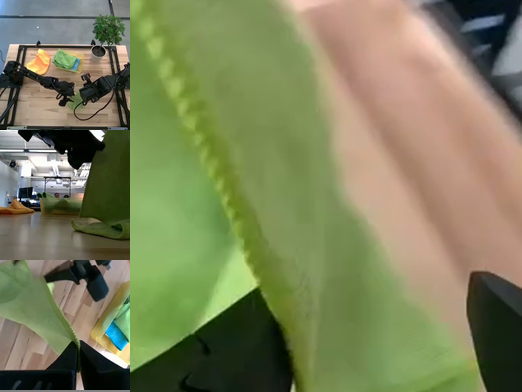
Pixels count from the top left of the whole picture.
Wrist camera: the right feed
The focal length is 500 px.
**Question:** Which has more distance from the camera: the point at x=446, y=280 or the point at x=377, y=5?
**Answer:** the point at x=377, y=5

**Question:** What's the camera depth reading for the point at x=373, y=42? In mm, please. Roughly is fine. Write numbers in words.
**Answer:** three hundred sixty-five millimetres

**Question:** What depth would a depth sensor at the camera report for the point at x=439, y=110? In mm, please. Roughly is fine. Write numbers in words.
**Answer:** three hundred twenty-eight millimetres

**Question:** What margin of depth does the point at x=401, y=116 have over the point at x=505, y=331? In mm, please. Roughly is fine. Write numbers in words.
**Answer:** two hundred thirty-five millimetres

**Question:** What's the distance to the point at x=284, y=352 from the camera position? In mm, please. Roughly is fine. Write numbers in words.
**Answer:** eighty-seven millimetres

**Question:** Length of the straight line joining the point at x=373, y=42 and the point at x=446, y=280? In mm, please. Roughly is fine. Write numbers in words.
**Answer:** one hundred ninety-three millimetres

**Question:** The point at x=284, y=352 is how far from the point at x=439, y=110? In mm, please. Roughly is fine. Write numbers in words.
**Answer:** two hundred sixty-eight millimetres

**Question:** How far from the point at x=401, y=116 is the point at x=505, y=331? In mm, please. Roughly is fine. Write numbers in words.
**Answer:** two hundred forty-seven millimetres

